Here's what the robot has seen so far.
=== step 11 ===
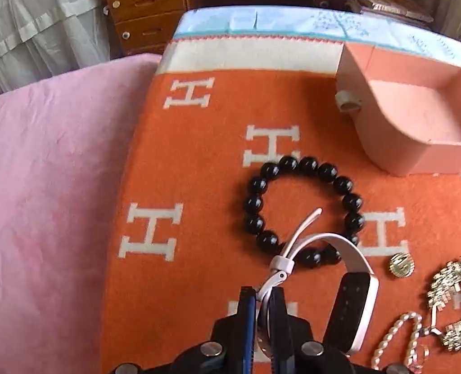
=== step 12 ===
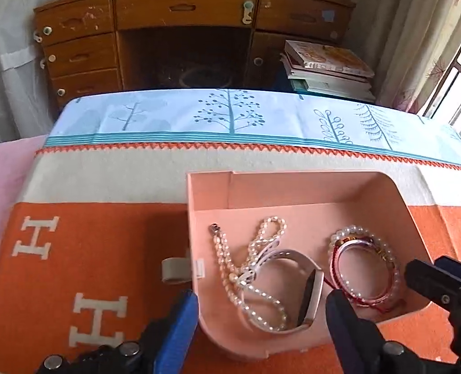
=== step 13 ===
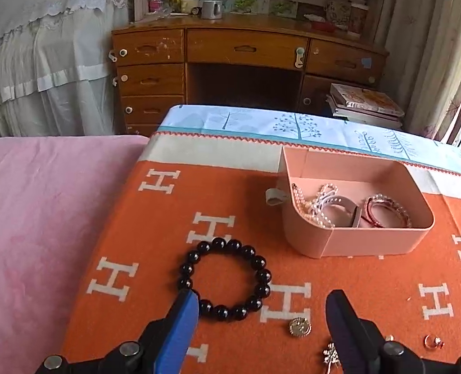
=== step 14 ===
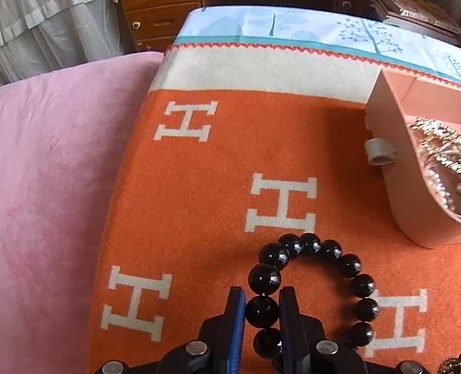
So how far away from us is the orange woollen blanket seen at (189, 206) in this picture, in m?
Depth: 0.192m.
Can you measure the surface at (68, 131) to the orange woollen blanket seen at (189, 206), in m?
About 0.365m, straight-line.
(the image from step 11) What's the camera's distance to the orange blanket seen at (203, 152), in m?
Maybe 0.234m.
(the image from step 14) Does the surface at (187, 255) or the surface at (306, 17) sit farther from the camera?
The surface at (306, 17), I'd say.
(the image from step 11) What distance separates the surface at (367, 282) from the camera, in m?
The depth is 0.114m.
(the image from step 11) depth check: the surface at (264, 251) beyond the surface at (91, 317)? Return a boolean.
False
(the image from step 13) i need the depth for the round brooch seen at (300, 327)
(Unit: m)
0.214m from the camera.
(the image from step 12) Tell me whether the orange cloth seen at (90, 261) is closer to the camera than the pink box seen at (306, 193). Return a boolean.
True
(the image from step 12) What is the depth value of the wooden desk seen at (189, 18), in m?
Somewhere near 0.838m.
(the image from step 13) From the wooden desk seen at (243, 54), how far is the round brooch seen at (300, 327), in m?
The distance is about 1.079m.
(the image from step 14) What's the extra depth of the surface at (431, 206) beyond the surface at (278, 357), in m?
The surface at (431, 206) sits 0.026m further back.
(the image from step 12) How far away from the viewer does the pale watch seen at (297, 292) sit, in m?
It's 0.194m away.
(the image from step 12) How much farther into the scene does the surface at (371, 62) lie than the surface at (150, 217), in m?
Around 0.550m deeper.
